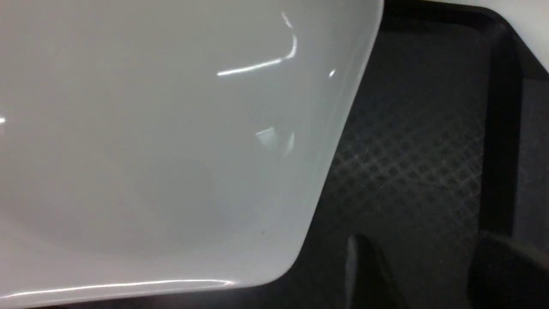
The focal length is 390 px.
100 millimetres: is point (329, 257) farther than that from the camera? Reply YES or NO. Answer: YES
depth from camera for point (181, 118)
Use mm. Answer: 325 millimetres
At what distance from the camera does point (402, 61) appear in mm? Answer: 328 millimetres
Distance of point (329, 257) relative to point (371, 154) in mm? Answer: 88 millimetres
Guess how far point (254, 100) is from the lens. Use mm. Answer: 331 millimetres
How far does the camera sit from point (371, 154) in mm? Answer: 312 millimetres
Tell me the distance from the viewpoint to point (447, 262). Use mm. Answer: 291 millimetres
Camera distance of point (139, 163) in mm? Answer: 318 millimetres
